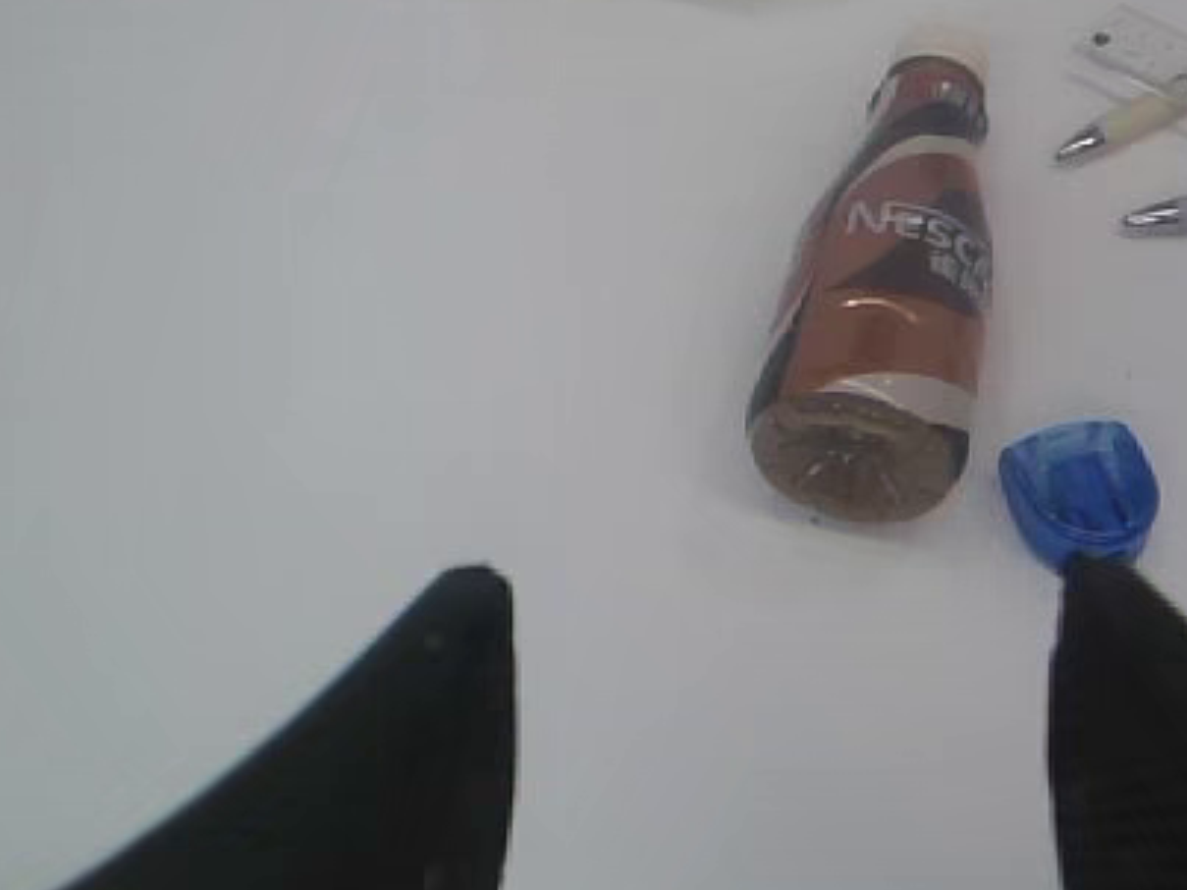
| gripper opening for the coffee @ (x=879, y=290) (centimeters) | 5.4 |
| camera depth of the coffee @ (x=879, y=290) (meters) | 0.374 |
